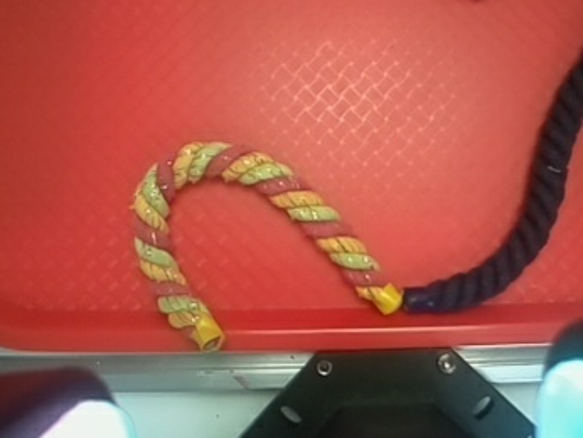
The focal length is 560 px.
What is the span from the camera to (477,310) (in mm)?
268

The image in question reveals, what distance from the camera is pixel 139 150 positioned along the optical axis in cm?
28.5

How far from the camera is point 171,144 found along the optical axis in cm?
28.4

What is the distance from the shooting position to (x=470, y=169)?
27.4cm

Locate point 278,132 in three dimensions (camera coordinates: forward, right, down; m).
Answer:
(0.281, -0.007, -0.044)

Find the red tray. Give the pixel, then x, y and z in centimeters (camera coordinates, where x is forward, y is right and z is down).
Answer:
(85,48), at (28.8, -10.6, -8.7)

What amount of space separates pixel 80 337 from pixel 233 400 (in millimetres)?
80

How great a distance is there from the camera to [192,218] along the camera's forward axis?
0.921 ft

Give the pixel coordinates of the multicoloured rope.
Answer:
(287, 194)

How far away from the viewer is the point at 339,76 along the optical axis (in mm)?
279

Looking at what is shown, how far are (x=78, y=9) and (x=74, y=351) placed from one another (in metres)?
0.173

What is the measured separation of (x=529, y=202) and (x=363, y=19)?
125 millimetres

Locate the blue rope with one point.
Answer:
(556, 157)

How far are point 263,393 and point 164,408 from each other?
0.165 ft

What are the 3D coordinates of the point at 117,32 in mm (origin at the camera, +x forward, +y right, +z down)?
(287, -90, -95)

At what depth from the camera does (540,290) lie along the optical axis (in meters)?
0.270

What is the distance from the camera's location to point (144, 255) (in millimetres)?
274
